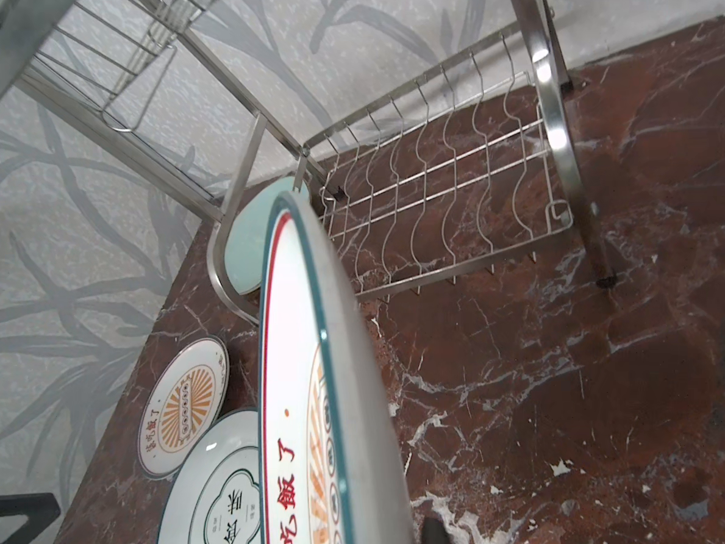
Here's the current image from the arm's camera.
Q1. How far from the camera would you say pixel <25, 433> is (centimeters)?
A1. 69 centimeters

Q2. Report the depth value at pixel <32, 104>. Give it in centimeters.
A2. 76 centimeters

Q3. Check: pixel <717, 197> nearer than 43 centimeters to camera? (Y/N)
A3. Y

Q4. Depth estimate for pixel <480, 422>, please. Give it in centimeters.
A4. 32 centimeters

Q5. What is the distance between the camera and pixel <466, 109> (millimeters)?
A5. 531 millimeters

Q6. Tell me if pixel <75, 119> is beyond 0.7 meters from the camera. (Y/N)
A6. N

